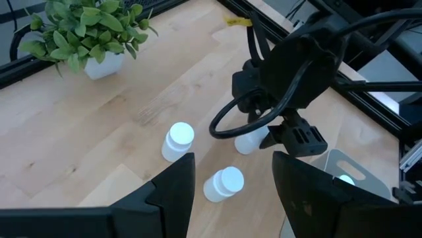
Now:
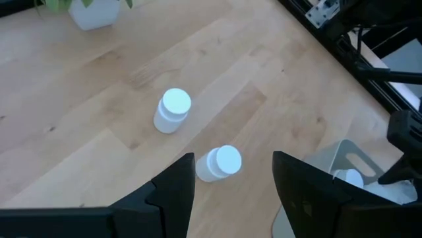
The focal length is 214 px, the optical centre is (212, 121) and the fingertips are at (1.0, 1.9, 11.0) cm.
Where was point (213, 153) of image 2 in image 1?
[218, 174]
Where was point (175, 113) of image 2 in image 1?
[181, 144]
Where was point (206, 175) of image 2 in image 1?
[214, 196]
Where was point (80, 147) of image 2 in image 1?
[99, 183]
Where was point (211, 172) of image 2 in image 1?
[218, 192]
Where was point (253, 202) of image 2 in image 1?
[259, 216]
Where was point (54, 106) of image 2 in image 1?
[74, 149]
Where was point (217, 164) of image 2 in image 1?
[223, 183]
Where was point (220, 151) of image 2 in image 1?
[224, 172]
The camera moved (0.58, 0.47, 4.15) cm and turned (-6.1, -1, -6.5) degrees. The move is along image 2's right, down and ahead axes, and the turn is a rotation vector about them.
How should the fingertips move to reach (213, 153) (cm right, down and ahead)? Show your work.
Same point in image 1: (218, 174)
Lens distortion: small
Without the rotation = (218, 174) rotated by (6.1, 1, 6.5) degrees = (217, 151)
Parallax in x = 217 − 213 = 4 px, too small to triangulate
Depth ≈ 26.6 cm
Right of the camera = (x − centre x) × depth ÷ focal length = (213 − 212) × 26.6 ÷ 214 = 0.1 cm
Down from the camera = (y − centre y) × depth ÷ focal length = (153 − 121) × 26.6 ÷ 214 = 4.0 cm
From the fingertips = (right, down, depth) − fingertips = (0.1, 4.0, 26.6) − (1.0, 1.9, 11.0) = (-0.9, 2.1, 15.6) cm
Between the fingers? no
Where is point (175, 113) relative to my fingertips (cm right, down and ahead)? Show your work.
Same point in image 1: (181, 144)
Lens distortion: small
Without the rotation = (181, 144) rotated by (6.1, 1, 6.5) degrees = (184, 118)
Parallax in x = 184 − 175 = 9 px, too small to triangulate
Depth ≈ 25.3 cm
Right of the camera = (x − centre x) × depth ÷ focal length = (175 − 212) × 25.3 ÷ 214 = -4.4 cm
Down from the camera = (y − centre y) × depth ÷ focal length = (113 − 121) × 25.3 ÷ 214 = -0.9 cm
From the fingertips = (right, down, depth) − fingertips = (-4.4, -0.9, 25.3) − (1.0, 1.9, 11.0) = (-5.4, -2.8, 14.3) cm
Between the fingers? no
